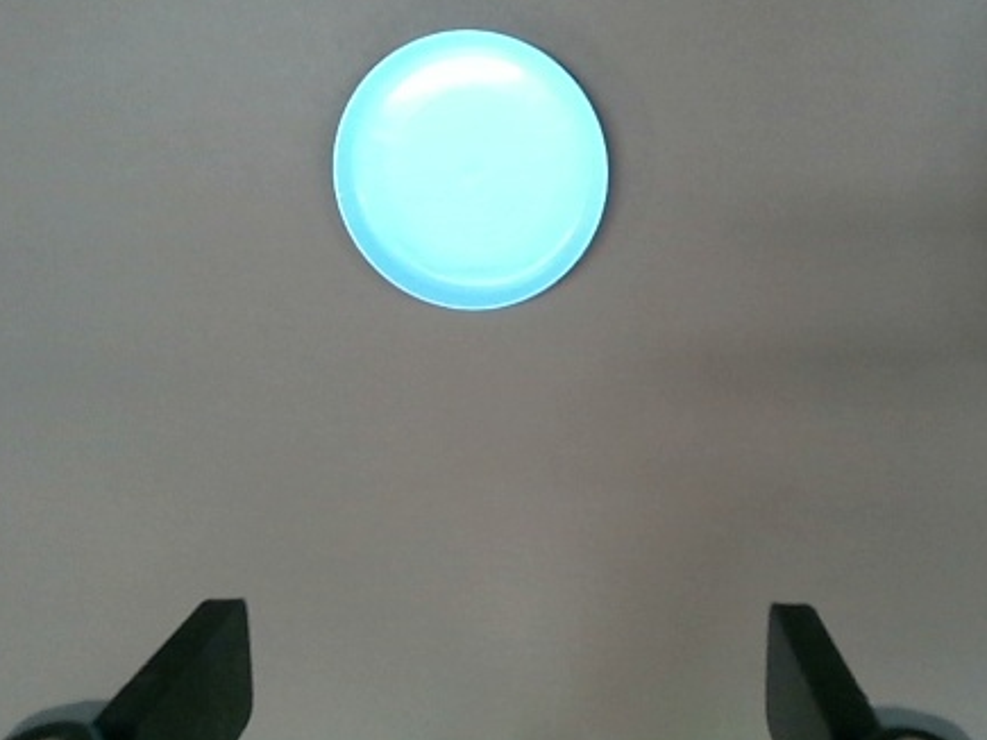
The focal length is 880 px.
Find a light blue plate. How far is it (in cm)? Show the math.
Pixel: (468, 146)
Edges: (470, 30), (470, 309)
Apparent size = 309 − 30 = 279 px
True size ≈ 18.7 cm
Depth = focal length × true size / apparent size = 880 × 18.7 / 279 = 59.0 cm
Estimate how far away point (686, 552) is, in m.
0.66
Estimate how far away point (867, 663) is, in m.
0.68
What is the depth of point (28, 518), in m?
0.69
